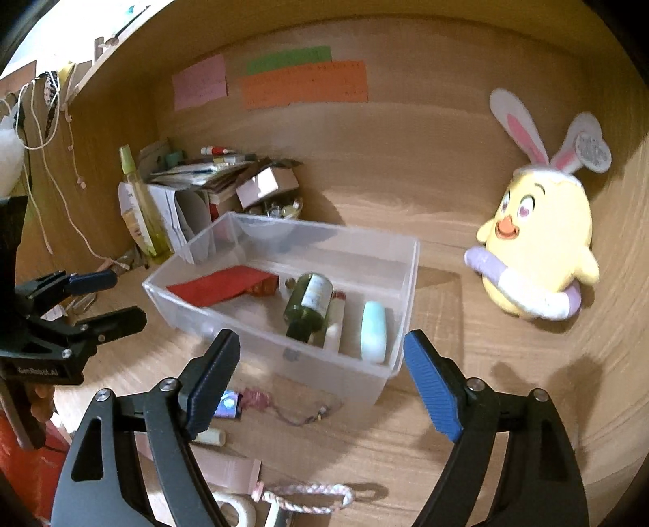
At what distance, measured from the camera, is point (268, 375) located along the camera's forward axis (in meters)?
0.221

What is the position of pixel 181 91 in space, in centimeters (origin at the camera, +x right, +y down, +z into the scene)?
(-27.6, -35.3, 34.6)

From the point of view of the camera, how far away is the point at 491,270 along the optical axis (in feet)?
0.681

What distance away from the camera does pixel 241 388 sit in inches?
8.27

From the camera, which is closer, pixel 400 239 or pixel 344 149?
pixel 400 239

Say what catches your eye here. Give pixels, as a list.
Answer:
- braided pink cord [308,493]

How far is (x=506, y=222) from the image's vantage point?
21.4cm

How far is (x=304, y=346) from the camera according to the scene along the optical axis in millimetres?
162

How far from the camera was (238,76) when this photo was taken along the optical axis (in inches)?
12.01

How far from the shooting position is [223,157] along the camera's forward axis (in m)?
0.371

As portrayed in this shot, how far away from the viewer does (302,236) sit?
0.304 metres

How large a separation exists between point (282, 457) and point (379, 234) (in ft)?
0.770

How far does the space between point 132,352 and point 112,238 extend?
29.9 cm

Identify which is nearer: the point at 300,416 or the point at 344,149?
the point at 300,416

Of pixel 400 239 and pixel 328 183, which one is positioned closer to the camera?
pixel 400 239

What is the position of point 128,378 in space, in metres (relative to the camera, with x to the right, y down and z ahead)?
(-0.224, 0.128, 0.207)

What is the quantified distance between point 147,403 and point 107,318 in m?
0.101

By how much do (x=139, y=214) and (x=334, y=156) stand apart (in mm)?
323
